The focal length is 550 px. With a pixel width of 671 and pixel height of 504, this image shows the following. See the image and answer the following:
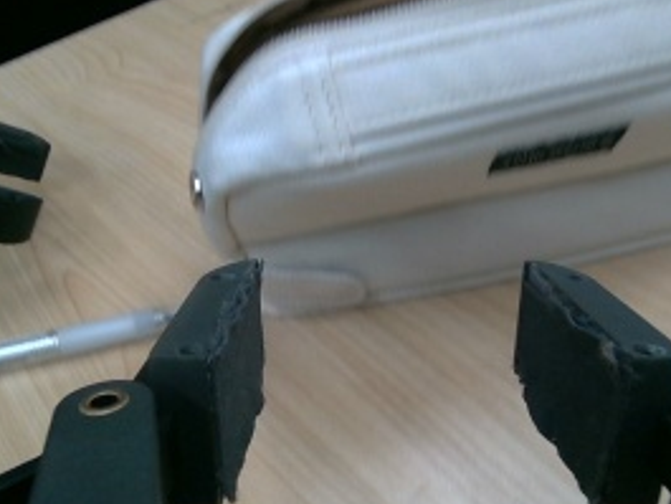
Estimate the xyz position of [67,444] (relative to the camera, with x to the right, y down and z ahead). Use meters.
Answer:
(-0.030, 0.021, 0.060)

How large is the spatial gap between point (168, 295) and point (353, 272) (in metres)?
0.090

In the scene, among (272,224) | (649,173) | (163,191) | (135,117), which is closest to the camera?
(272,224)

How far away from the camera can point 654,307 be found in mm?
202

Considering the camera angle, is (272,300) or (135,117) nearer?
(272,300)

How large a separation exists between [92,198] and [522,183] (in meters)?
0.224

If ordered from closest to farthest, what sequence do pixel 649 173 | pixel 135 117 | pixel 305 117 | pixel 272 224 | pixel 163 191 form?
1. pixel 305 117
2. pixel 272 224
3. pixel 649 173
4. pixel 163 191
5. pixel 135 117

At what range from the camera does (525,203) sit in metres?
0.187

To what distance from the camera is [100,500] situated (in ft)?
0.173

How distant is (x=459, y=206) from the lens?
18.1 centimetres

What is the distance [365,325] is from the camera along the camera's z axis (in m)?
0.214

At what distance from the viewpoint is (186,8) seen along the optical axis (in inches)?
18.36

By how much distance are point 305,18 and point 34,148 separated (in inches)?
6.47

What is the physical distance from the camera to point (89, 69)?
1.336ft

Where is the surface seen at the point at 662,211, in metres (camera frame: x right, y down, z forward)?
(0.124, -0.015, 0.205)

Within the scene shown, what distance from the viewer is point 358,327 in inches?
8.39

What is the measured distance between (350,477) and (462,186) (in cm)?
9.8

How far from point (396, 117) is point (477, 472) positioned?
0.362 feet

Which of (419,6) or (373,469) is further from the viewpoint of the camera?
(373,469)

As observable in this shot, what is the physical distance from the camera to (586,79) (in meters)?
0.143

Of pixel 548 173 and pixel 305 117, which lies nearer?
pixel 305 117

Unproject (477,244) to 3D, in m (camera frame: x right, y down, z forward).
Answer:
(0.051, -0.003, 0.197)

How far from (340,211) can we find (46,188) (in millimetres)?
218
